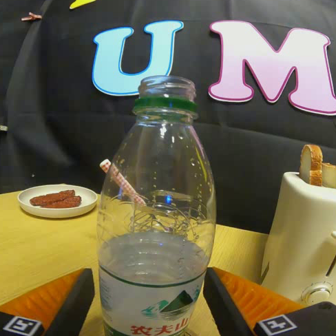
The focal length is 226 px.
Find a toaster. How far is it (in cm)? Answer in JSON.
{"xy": [324, 237], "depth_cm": 14.8}
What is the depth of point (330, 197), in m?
0.151
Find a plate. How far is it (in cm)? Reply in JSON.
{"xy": [58, 213], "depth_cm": 44.9}
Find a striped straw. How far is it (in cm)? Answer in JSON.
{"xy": [121, 181], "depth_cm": 10.9}
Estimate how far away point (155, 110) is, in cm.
10.9
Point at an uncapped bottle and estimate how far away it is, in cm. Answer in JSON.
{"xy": [157, 226], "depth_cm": 10.3}
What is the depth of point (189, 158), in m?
0.107
